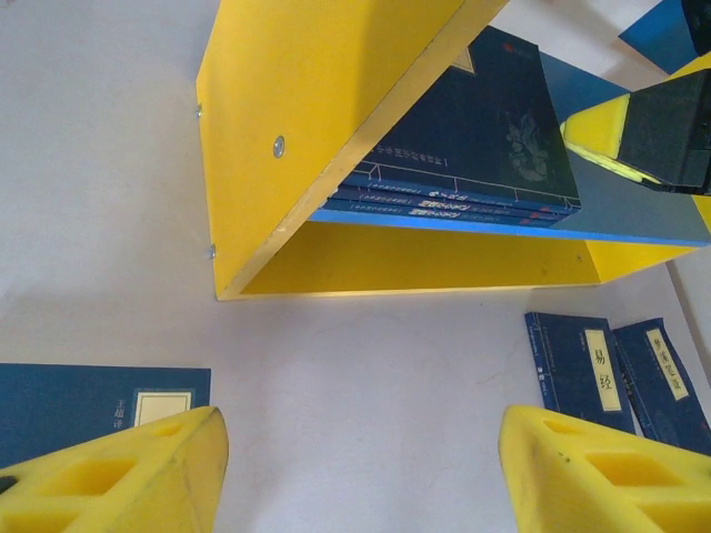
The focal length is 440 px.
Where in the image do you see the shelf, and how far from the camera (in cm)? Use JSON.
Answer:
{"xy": [322, 100], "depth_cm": 18.2}

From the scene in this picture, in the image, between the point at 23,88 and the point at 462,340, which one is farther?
the point at 462,340

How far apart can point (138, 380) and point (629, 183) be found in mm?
439

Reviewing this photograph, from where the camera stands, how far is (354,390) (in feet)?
1.132

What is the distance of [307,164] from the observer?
0.194 metres

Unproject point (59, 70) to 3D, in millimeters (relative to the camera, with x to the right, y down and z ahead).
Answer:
(-220, -145, 320)

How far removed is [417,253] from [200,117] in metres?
0.228

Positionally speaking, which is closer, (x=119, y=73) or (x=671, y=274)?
(x=119, y=73)

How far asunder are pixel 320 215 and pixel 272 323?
0.139m

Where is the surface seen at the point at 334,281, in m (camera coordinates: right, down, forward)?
(-0.018, 0.013, 0.362)

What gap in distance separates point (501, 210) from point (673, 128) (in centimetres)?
9.7

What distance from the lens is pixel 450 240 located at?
455mm

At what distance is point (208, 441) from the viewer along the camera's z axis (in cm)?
8.5

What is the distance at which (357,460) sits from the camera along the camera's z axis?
32.4cm

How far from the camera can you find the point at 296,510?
290 millimetres

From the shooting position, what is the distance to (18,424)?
226mm

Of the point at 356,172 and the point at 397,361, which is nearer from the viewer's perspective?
the point at 356,172

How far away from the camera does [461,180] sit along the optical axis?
0.233 metres
